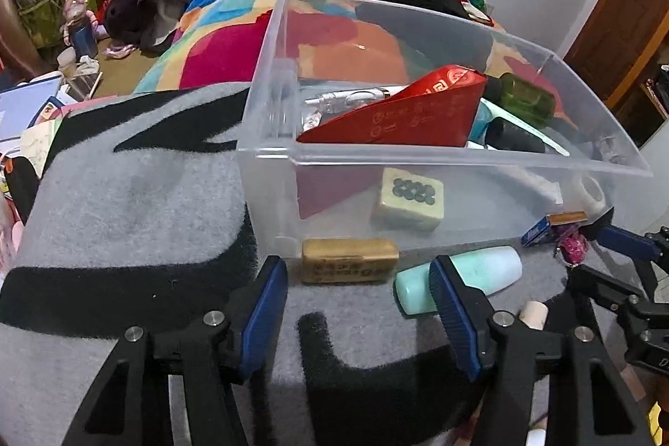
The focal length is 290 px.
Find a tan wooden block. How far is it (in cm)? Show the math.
Position in the image: (350, 261)
Opposite edges: (301, 261), (398, 261)
Size in pixels = 398 − 301 = 97 px
True size ≈ 4.0 cm
Distance = focal length × true size ÷ size in pixels = 290 × 4.0 ÷ 97 = 12.0 cm
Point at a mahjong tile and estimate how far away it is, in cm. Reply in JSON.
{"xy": [408, 199], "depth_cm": 10.2}
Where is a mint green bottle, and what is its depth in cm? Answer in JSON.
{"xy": [488, 269], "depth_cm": 13.0}
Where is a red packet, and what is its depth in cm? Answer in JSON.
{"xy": [406, 114], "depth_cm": 13.5}
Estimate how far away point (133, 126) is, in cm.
15.8
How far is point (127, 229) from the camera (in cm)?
11.6
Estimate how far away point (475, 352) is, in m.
0.066
